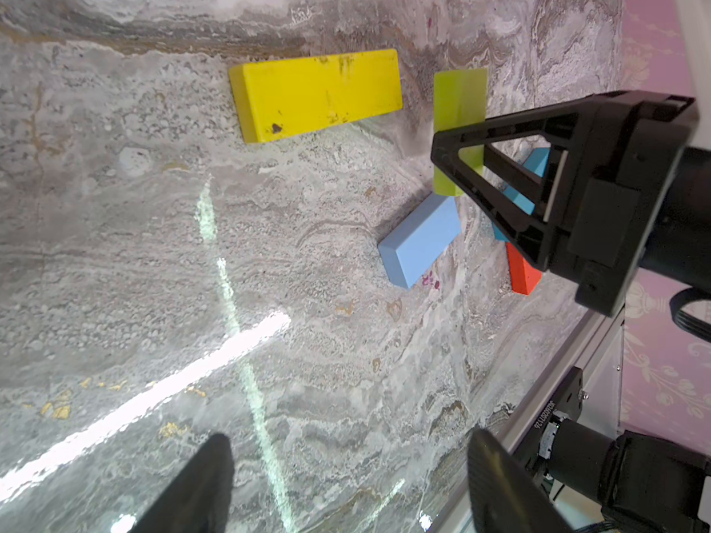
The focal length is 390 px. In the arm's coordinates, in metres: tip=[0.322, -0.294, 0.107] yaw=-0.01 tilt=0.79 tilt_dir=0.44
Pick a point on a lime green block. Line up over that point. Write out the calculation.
Lime green block: at (460, 92)
Spot straight below the gripper: (204, 332)
Gap right in the picture: about 0.114 m
Gap up in the picture: about 0.098 m
Picture right, in the arm's axes = (cos(yaw), sin(yaw)) = (cos(-0.01), sin(-0.01)) = (1.000, -0.010)
Picture up, in the arm's axes = (-sin(yaw), cos(yaw)) = (0.010, 1.000)
Move = gap right * picture right + gap up * picture up = 0.114 * (1.000, -0.010) + 0.098 * (0.010, 1.000) = (0.115, 0.097) m
Goal = tip + move = (0.322, -0.294) + (0.115, 0.097) = (0.437, -0.197) m
Length of the move = sqrt(0.115^2 + 0.097^2) = 0.150 m
Lined up before the move (within 0.02 m)? 0.150 >= 0.02, so no
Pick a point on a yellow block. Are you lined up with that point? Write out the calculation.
Yellow block: at (296, 95)
Spot straight below the gripper: (204, 332)
Gap right in the picture: about 0.039 m
Gap up in the picture: about 0.092 m
Picture right, in the arm's axes = (cos(yaw), sin(yaw)) = (cos(-0.01), sin(-0.01)) = (1.000, -0.010)
Picture up, in the arm's axes = (-sin(yaw), cos(yaw)) = (0.010, 1.000)
Move = gap right * picture right + gap up * picture up = 0.039 * (1.000, -0.010) + 0.092 * (0.010, 1.000) = (0.040, 0.092) m
Goal = tip + move = (0.322, -0.294) + (0.040, 0.092) = (0.362, -0.202) m
Length of the move = sqrt(0.040^2 + 0.092^2) = 0.100 m
Lined up (within 0.02 m)? 0.100 >= 0.02, so no
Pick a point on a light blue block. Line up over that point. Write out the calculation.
Light blue block: at (430, 228)
Spot straight below the gripper: (204, 332)
Gap right in the picture: about 0.134 m
Gap up in the picture: about 0.029 m
Picture right, in the arm's axes = (cos(yaw), sin(yaw)) = (cos(-0.01), sin(-0.01)) = (1.000, -0.010)
Picture up, in the arm's axes = (-sin(yaw), cos(yaw)) = (0.010, 1.000)
Move = gap right * picture right + gap up * picture up = 0.134 * (1.000, -0.010) + 0.029 * (0.010, 1.000) = (0.134, 0.028) m
Goal = tip + move = (0.322, -0.294) + (0.134, 0.028) = (0.456, -0.266) m
Length of the move = sqrt(0.134^2 + 0.028^2) = 0.137 m
Lined up before the move (within 0.02 m)? 0.137 >= 0.02, so no
